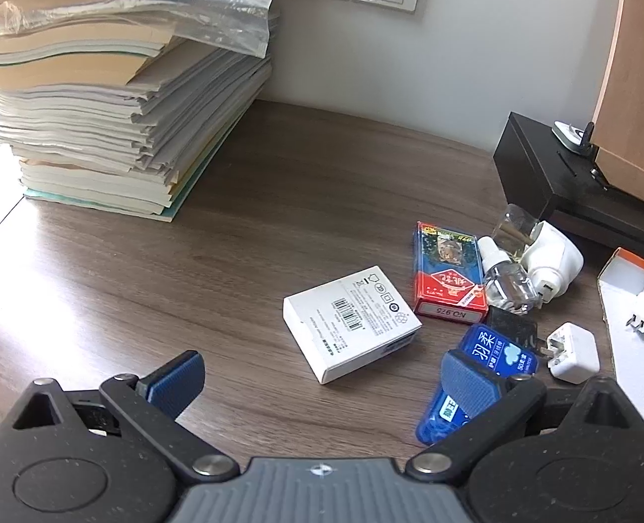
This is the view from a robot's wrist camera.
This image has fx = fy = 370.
Prompt: I'd like the distance from the camera to pixel (174, 69).
[A] 35.7 cm [B] 10.1 cm [C] 15.4 cm [D] 23.4 cm
Response: [D] 23.4 cm

Prompt: I'd like the distance from the camera to pixel (130, 29).
[A] 4.5 cm [B] 7.2 cm [C] 11.4 cm [D] 18.2 cm
Response: [D] 18.2 cm

Prompt: I'd like the distance from the camera to pixel (591, 180).
[A] 47.0 cm [B] 23.2 cm [C] 33.0 cm [D] 66.9 cm
Response: [C] 33.0 cm

